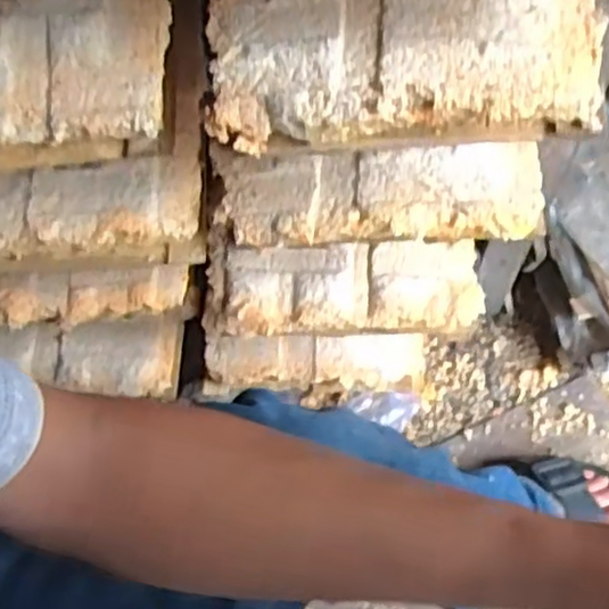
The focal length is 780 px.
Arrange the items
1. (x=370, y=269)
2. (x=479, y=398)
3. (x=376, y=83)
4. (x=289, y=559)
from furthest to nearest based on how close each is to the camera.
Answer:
1. (x=479, y=398)
2. (x=370, y=269)
3. (x=376, y=83)
4. (x=289, y=559)

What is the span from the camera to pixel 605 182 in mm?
963

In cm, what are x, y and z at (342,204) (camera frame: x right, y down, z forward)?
(2.7, -7.1, 55.2)

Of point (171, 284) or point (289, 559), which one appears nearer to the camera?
point (289, 559)

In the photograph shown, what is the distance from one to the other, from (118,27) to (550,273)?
0.614 meters

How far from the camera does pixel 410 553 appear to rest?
31.4 cm

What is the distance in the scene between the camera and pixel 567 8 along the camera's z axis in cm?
45.6

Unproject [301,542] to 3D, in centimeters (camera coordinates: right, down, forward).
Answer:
(-0.1, 9.9, 32.4)

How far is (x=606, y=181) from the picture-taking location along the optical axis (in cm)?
96.4

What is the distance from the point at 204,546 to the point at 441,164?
33.3cm

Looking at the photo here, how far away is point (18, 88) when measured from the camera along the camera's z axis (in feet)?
1.602

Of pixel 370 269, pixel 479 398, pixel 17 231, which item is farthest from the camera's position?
pixel 479 398

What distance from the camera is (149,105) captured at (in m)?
0.483

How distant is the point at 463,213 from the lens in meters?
0.535

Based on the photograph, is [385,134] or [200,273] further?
[200,273]

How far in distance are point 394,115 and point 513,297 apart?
565mm

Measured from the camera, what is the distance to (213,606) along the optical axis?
0.377 meters

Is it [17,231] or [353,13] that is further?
[17,231]

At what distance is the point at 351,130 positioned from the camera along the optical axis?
445 mm

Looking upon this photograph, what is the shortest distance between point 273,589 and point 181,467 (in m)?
0.070

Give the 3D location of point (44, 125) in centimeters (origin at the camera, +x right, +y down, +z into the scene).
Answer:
(-15.7, -10.8, 48.4)

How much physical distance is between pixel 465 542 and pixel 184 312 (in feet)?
1.464

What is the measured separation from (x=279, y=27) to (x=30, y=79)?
0.158 m
